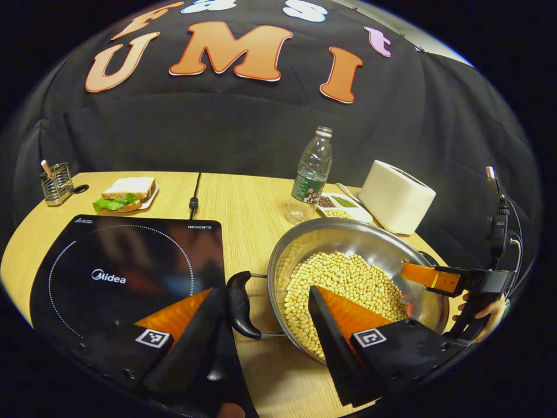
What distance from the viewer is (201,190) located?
458mm

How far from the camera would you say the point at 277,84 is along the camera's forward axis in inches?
18.74

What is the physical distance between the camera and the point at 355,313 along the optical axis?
0.323ft

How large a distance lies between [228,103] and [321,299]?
61.1 centimetres

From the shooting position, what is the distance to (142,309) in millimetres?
115

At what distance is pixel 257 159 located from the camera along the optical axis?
648mm

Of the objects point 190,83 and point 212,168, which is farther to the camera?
point 212,168

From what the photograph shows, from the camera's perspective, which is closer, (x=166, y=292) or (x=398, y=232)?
(x=166, y=292)

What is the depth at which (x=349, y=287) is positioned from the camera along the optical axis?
246 millimetres

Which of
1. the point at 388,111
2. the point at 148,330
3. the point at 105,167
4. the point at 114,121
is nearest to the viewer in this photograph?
the point at 148,330

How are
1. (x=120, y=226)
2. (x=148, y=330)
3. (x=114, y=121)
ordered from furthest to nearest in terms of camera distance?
(x=114, y=121) → (x=120, y=226) → (x=148, y=330)

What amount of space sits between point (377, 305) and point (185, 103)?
74.2 cm

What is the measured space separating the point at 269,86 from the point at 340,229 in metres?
0.531

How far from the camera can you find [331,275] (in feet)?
0.856

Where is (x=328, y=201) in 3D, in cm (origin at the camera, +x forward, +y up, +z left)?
(47.7, 2.2, -13.3)

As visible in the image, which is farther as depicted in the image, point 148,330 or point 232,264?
point 232,264

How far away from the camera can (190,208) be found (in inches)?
13.80

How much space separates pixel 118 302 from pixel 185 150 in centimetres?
58.0

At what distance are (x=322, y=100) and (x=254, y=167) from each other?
386mm

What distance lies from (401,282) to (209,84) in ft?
2.450

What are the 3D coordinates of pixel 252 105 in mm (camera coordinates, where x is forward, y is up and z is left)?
(511, 378, 75)

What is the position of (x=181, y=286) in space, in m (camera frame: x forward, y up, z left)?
(0.160, -0.093, 0.100)

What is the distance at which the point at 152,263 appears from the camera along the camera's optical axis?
173 mm
